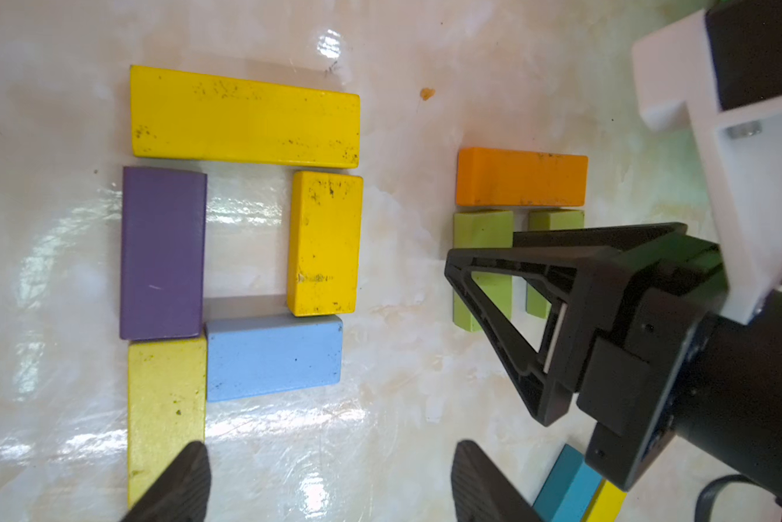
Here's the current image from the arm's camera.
| lateral and vertical end effector move to the orange block seen at (502,177) | 0.089 m right / 0.021 m up |
| finger alignment to the long yellow block seen at (199,116) | 0.051 m left / 0.060 m up |
| end effector line-up move for the short yellow block seen at (324,250) | 0.005 m left / 0.006 m up |
| TCP lateral offset to the light blue block seen at (281,352) | 0.024 m left |
| sideways offset of the purple block seen at (164,194) from fingertips | 0.063 m left |
| remaining stroke from the gripper tips to the orange block seen at (502,177) | 0.137 m |
| forward gap from the fingertips along the approach axis to the long yellow block seen at (199,116) | 0.087 m |
